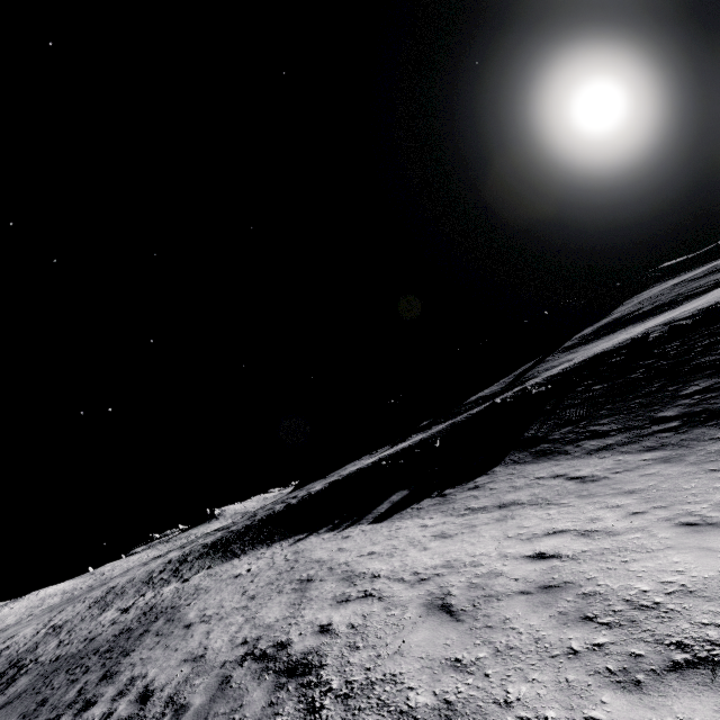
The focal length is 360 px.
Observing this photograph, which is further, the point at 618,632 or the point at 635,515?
the point at 635,515

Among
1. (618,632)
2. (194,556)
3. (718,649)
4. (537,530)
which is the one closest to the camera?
(718,649)

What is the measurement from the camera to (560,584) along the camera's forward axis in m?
5.08

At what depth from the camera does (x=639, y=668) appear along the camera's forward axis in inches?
126

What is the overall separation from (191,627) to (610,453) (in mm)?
13408

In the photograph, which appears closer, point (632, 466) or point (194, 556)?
point (632, 466)

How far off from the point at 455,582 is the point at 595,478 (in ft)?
17.1

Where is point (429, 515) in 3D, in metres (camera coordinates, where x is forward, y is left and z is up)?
(12.52, -2.41, -5.42)

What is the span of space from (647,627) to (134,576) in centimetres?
3474

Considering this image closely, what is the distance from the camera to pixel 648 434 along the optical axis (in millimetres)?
10352

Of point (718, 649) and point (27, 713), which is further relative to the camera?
point (27, 713)

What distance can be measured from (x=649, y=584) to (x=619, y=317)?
47.0 meters

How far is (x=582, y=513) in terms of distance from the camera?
7.48 meters

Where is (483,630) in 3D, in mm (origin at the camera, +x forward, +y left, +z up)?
(4730, -1619, -3555)

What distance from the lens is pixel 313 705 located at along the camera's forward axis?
4.59 meters

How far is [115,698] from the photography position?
26.2 ft

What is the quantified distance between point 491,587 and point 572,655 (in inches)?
86.4

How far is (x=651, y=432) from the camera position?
1037cm

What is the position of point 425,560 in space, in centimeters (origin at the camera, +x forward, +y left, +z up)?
(820, -150, -457)

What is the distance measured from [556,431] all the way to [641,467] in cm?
619

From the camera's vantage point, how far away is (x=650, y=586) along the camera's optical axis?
425 centimetres

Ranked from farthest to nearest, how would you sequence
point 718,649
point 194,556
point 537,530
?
point 194,556 → point 537,530 → point 718,649

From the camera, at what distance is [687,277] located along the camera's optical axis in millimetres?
47594
